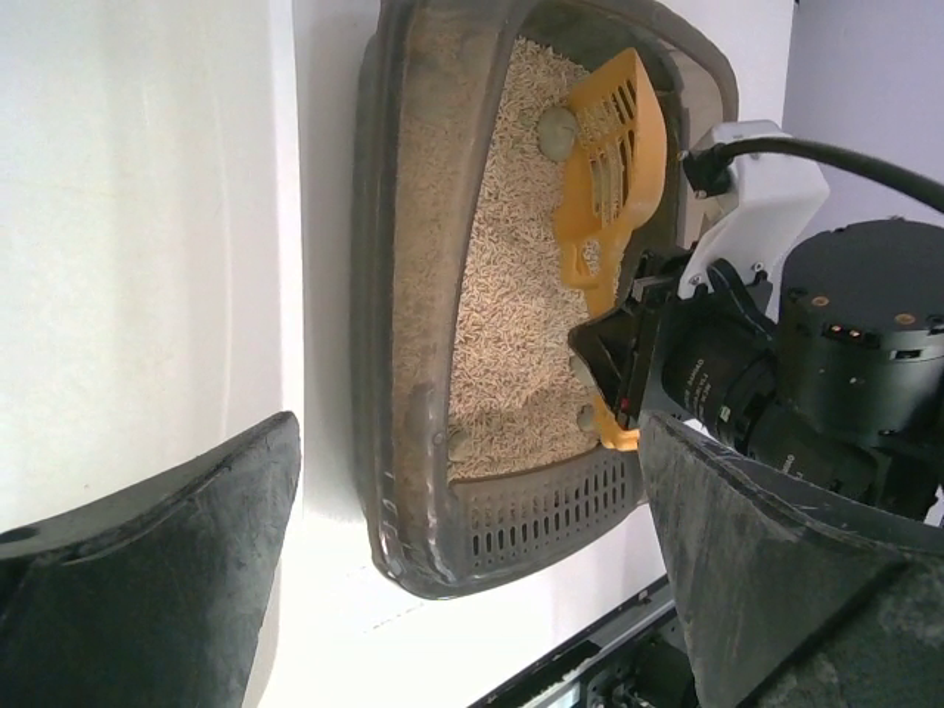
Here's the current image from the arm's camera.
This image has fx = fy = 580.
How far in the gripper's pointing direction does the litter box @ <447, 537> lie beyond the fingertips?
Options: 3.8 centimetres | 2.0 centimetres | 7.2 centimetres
3.8 centimetres
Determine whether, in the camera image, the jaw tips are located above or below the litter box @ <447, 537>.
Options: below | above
above
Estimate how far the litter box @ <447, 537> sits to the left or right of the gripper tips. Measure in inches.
0.5 inches left
